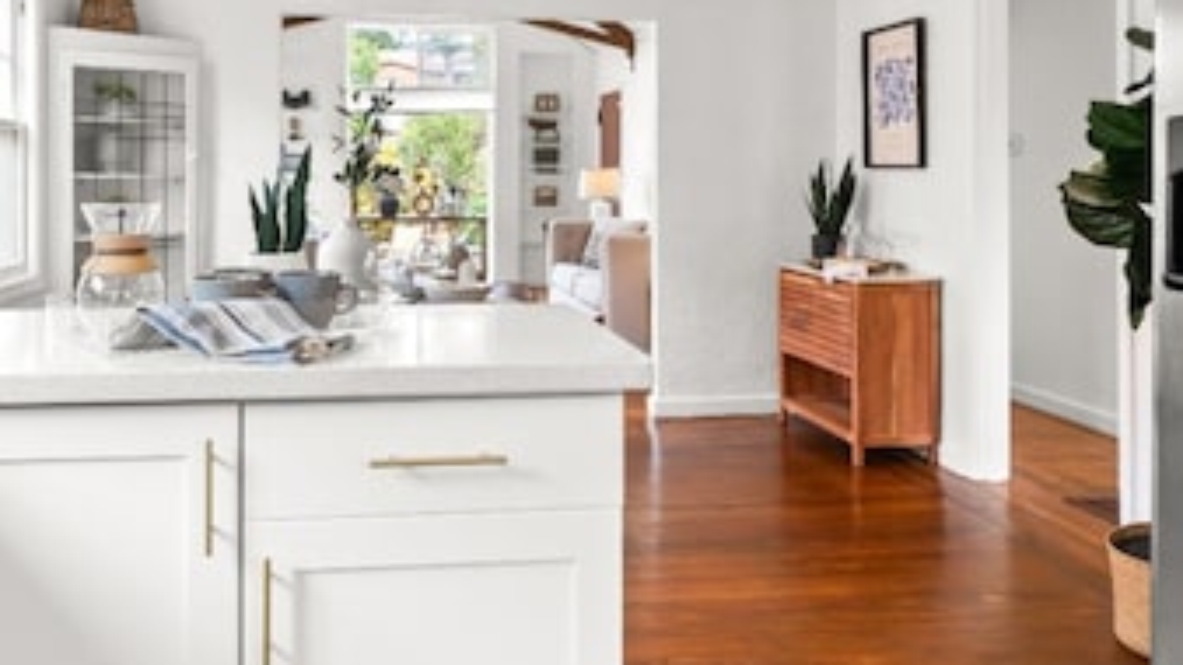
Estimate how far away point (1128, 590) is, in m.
2.90
